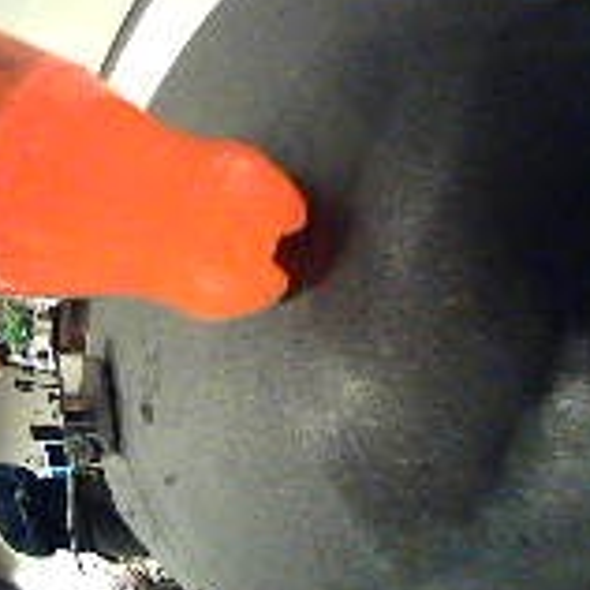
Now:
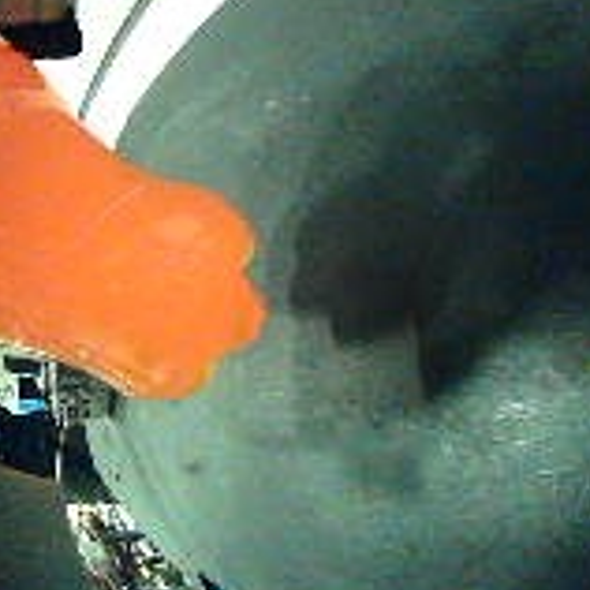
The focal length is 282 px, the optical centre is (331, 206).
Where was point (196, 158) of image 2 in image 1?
hidden
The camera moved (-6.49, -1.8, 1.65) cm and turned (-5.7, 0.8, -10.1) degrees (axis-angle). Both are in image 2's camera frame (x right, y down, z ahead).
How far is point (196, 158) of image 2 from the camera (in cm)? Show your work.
Match in image 1: hidden, so can't triangulate
Estimated depth ≈ 27.1 cm
